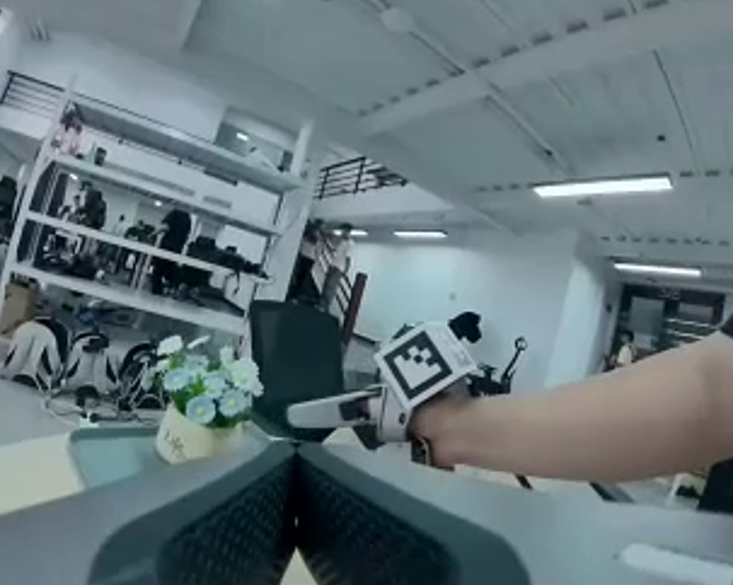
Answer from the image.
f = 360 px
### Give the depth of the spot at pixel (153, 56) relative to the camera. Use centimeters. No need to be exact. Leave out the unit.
243

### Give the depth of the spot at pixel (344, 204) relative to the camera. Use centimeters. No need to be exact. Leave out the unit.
545

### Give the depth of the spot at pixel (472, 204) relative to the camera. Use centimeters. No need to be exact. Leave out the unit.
461

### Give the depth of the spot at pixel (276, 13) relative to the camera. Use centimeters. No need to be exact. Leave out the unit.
215

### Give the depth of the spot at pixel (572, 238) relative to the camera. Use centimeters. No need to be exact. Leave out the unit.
459

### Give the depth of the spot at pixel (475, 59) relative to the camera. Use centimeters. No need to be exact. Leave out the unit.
232

